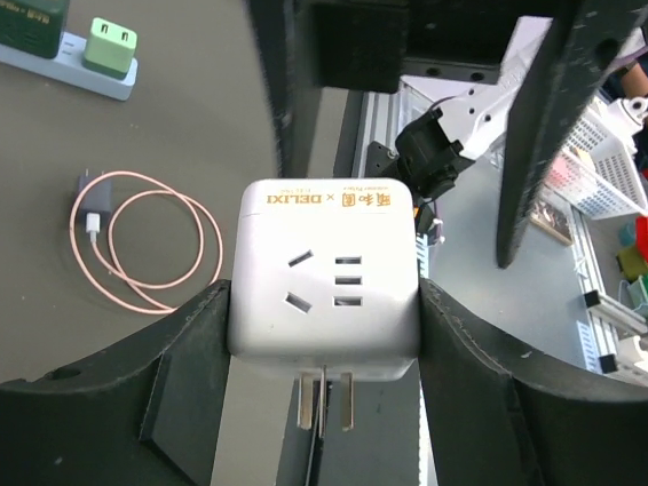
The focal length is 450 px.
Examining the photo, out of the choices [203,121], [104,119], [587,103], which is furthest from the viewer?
[203,121]

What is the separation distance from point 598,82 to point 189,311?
0.145 m

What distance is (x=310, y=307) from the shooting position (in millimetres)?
127

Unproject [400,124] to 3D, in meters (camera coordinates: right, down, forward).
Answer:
(0.130, -0.203, 0.759)

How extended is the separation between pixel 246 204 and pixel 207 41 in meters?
0.534

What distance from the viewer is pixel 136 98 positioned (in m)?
0.484

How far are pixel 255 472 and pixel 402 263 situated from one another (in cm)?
32.0

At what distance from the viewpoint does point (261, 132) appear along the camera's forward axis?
1.867 feet

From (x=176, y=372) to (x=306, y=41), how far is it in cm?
13.4

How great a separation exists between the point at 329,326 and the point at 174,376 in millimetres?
47

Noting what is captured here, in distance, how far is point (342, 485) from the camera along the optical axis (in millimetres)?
412

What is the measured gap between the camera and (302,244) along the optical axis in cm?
13.4

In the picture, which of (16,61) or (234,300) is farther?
(16,61)

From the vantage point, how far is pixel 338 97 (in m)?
0.703

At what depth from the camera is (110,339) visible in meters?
0.361

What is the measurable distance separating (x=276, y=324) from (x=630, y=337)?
0.874m

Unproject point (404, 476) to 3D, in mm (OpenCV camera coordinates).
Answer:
(81, 234, 451)

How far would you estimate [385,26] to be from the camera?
17.7 centimetres

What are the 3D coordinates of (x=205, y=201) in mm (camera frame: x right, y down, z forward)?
(-126, -44, 473)

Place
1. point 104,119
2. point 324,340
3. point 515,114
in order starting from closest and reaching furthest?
1. point 324,340
2. point 515,114
3. point 104,119

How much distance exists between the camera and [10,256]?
0.347 m

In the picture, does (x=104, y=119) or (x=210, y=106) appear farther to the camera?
(x=210, y=106)

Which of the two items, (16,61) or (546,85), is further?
(16,61)
